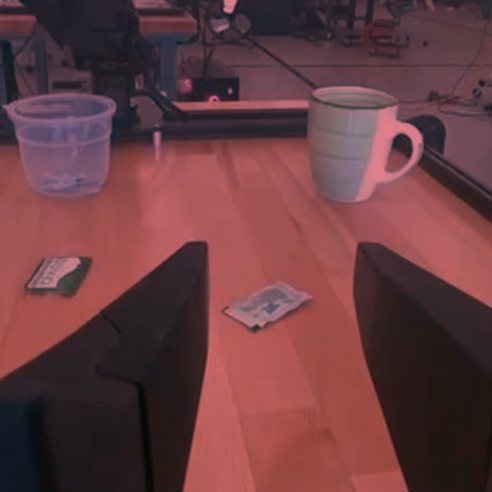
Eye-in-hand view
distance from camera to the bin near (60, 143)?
56.0 cm
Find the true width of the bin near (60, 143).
8.8 cm
